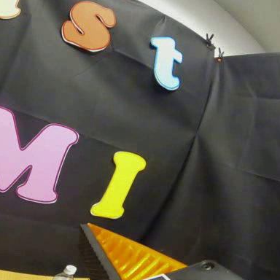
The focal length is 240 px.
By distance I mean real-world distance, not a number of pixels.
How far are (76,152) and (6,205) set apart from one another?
29.1 cm

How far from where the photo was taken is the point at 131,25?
0.817 meters

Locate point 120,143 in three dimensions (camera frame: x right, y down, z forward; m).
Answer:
(-0.066, 0.012, 0.814)

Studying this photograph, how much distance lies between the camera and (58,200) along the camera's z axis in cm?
71.0

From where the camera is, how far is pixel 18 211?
0.640 meters

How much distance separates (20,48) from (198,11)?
3.385ft

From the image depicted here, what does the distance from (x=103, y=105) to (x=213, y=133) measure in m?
0.534

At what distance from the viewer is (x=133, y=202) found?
885 millimetres

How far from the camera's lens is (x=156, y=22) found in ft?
2.920

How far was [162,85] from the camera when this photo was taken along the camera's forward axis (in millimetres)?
899

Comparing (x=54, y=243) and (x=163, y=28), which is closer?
(x=54, y=243)

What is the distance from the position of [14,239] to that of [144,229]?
0.522 metres

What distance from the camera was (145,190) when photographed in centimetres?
90.8

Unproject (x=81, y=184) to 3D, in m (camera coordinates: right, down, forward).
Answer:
(-0.183, 0.167, 0.748)

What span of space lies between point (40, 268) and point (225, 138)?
0.967 m

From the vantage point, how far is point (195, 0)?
114.2 centimetres

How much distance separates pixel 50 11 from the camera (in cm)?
63.5

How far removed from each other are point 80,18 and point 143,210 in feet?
2.723

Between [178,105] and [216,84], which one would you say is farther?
[216,84]

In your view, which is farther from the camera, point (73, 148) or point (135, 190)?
point (135, 190)

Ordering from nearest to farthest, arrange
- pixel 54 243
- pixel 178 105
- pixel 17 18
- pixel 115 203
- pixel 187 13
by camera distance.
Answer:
pixel 17 18
pixel 54 243
pixel 115 203
pixel 178 105
pixel 187 13

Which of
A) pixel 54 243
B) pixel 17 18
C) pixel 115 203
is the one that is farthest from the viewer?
pixel 115 203

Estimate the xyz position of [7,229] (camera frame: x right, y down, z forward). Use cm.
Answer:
(-38.9, 33.8, 62.4)
